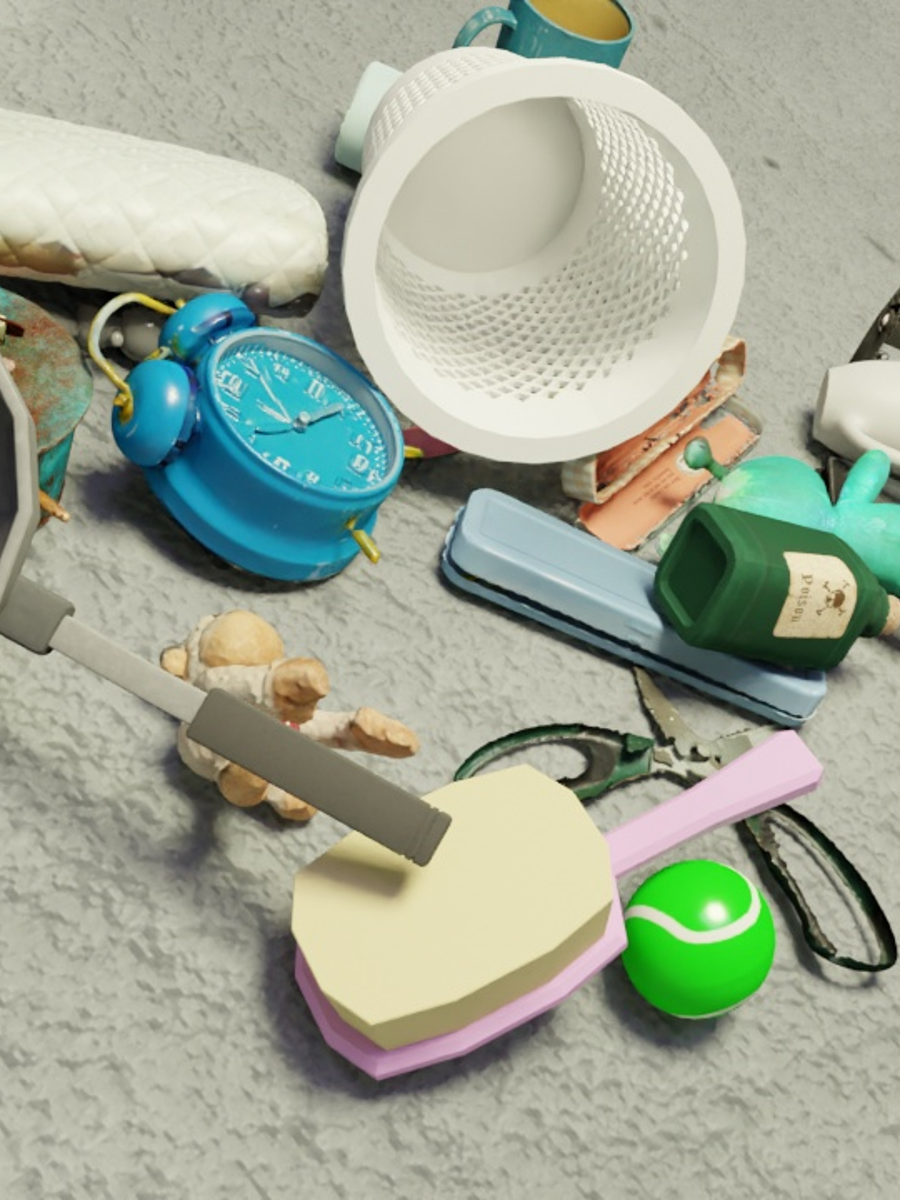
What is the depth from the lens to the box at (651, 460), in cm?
87.0
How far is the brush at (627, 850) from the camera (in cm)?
60.2
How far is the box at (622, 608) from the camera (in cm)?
78.4
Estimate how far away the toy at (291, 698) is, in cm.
63.2
